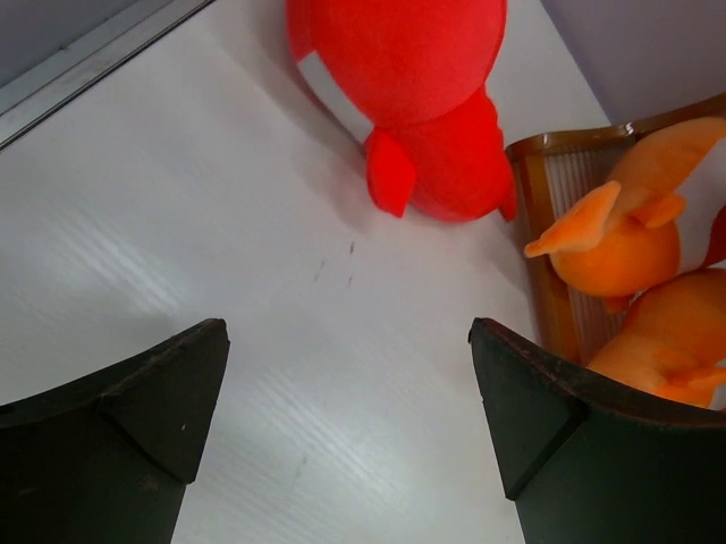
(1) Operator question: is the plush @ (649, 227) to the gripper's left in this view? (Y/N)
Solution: N
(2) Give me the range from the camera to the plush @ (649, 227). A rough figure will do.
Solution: 28 cm
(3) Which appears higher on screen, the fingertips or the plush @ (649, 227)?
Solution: the plush @ (649, 227)
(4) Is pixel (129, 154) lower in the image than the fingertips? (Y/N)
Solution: N
